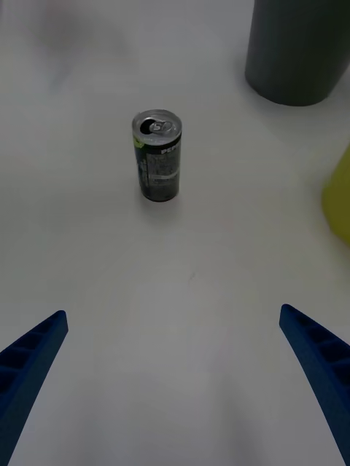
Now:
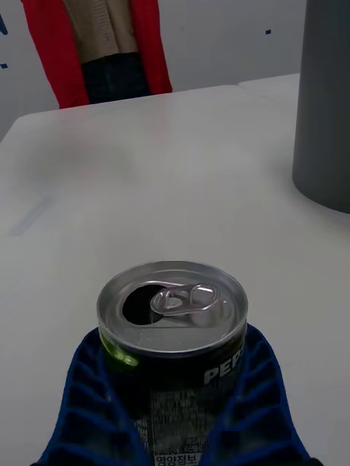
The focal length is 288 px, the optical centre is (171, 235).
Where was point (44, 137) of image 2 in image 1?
[42, 0]
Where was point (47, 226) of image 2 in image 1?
[71, 92]
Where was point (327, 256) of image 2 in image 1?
[246, 125]
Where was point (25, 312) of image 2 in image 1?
[72, 142]
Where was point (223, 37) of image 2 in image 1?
out of view
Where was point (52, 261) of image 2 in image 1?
[81, 115]
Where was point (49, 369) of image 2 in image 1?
[92, 168]
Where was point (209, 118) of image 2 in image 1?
out of view
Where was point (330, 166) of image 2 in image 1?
[263, 64]
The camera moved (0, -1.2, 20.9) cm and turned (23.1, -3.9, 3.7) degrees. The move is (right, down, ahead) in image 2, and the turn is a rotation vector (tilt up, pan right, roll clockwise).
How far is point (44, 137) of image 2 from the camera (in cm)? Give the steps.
Match in image 1: (42, 0)
Lens distortion: too large to triangulate
Depth ≈ 56.2 cm
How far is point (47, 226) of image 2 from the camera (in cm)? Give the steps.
Match in image 1: (71, 92)
Lens distortion: small
Corrected for the turn = (71, 92) rotated by (-23.1, 3.9, -3.7) degrees = (97, 225)
Disparity in x = 97 - 47 = 50 px
Pixels from centre = 97 - 171 = -74 px
Depth = (focal length × move right - pixels from centre × move ahead) / disparity = (288 × 0 - (-74) × 20.9) / 50 = (0 - (-1546.6)) / 50 = 1546.6 / 50 = 30.9 cm
